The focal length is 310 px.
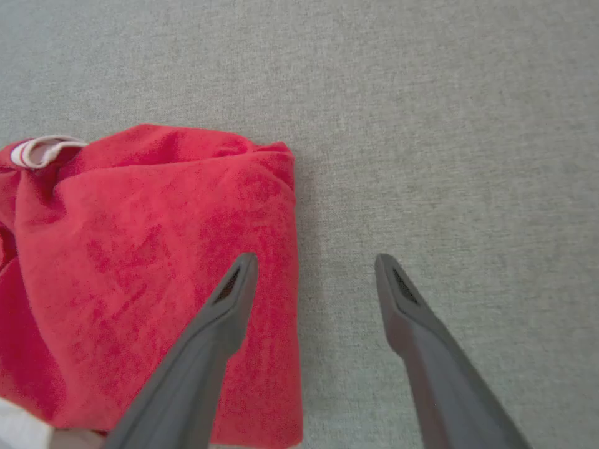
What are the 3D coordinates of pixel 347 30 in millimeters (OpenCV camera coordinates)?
(27, -110, 172)

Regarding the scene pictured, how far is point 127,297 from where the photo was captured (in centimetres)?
14.1

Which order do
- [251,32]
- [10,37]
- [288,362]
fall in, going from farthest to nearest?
[10,37] → [251,32] → [288,362]

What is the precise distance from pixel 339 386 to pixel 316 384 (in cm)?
1.1

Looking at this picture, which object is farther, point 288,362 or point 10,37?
point 10,37

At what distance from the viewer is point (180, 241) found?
5.52 inches

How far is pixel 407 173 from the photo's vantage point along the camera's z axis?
5.82 inches

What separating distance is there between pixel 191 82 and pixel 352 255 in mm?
142

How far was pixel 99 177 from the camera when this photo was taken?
148mm

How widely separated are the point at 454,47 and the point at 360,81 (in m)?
0.053

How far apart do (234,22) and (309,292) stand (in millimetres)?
173

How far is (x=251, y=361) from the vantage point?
0.130 meters

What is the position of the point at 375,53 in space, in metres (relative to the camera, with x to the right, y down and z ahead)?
(0.041, -0.093, 0.164)

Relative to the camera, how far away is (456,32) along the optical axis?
15.8 centimetres

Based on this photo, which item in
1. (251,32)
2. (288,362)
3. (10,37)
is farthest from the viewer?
(10,37)

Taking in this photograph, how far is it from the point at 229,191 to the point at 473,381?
0.367ft

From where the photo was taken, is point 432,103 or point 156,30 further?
point 156,30

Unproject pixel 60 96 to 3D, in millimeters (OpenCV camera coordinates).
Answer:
(-166, -89, 218)

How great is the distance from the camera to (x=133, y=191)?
5.72 inches

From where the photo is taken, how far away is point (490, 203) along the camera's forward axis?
0.451ft

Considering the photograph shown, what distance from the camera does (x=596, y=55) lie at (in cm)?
14.0

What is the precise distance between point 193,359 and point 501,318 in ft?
0.421
